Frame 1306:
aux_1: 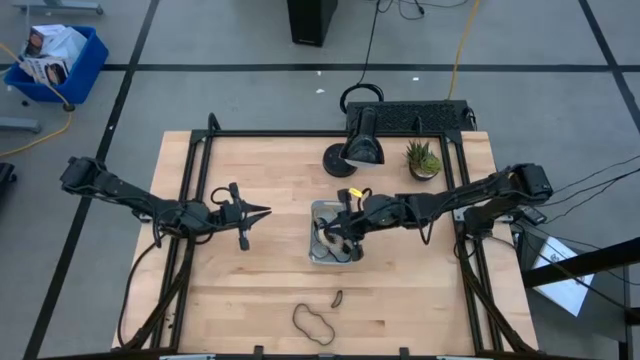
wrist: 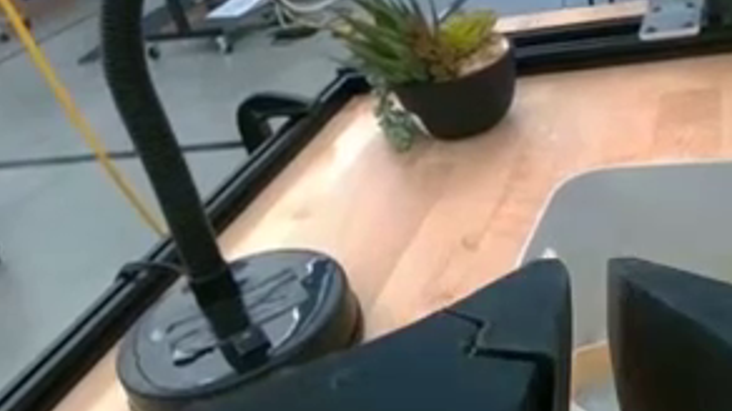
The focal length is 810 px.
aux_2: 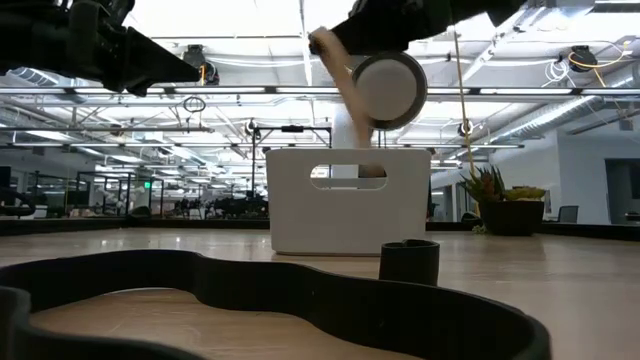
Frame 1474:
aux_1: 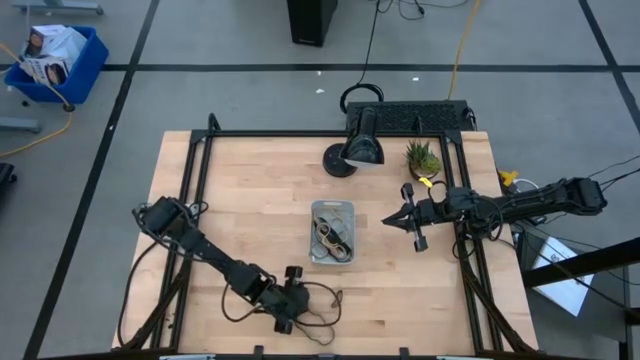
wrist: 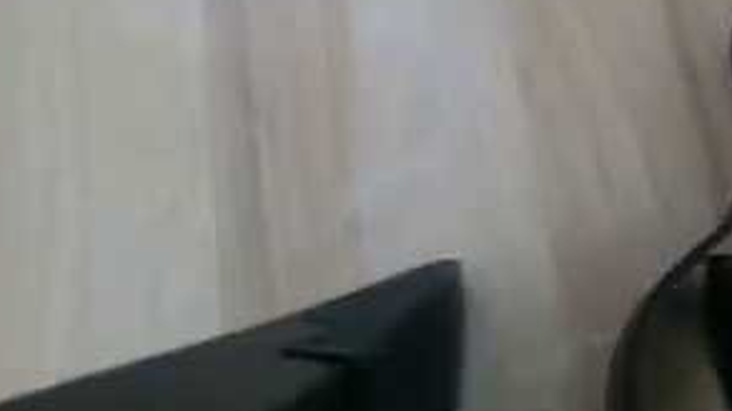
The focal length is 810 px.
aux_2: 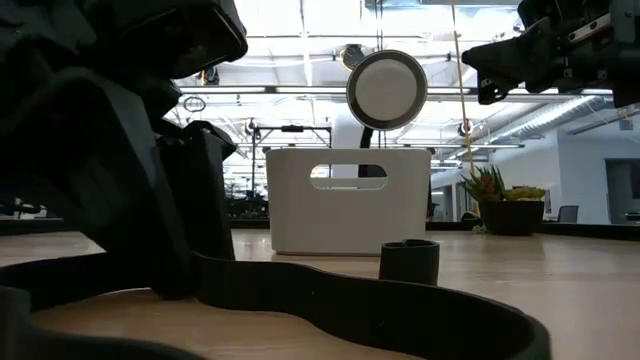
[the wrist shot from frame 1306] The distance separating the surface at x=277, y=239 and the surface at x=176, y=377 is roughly 18 centimeters.
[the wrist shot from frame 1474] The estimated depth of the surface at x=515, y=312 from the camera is 10 centimeters.
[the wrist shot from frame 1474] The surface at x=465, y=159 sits 10 centimeters from the camera.
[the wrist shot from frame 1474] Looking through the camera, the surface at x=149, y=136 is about 11 centimeters away.
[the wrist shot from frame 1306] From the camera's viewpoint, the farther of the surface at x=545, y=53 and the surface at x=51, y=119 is the surface at x=51, y=119.
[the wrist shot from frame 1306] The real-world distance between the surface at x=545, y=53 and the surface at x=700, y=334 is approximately 66 centimeters.
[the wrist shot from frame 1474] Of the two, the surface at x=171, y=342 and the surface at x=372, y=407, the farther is the surface at x=171, y=342.
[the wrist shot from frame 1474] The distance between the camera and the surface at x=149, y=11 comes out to 12 centimeters.
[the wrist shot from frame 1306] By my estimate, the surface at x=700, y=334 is 7 centimeters from the camera.
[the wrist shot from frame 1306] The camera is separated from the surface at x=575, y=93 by 65 centimeters.
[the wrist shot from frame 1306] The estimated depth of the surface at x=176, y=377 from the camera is 42 centimeters.
